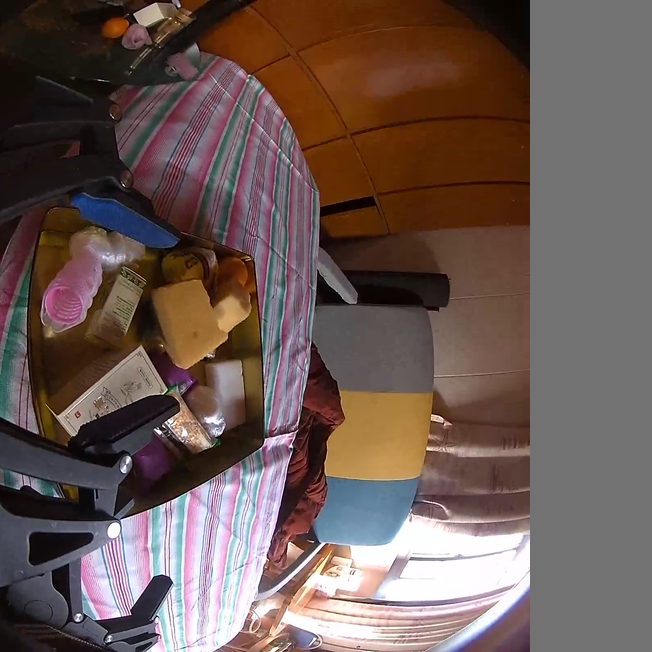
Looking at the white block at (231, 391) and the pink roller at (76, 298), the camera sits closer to the pink roller.
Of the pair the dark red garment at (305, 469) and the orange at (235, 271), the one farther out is the dark red garment.
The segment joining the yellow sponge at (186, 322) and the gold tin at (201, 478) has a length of 183mm.
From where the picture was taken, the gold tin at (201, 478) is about 247mm away.
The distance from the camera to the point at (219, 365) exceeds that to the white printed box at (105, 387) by 157mm.
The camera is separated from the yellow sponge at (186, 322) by 222mm.
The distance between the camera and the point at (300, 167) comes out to 636mm.
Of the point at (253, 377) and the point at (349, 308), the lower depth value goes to the point at (253, 377).
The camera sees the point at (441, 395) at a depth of 904mm.
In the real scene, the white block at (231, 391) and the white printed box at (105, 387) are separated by 194mm, point to point.
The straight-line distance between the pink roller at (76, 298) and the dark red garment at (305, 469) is 644mm.
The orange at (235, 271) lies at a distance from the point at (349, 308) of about 853mm.
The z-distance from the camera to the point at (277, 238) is 496mm.
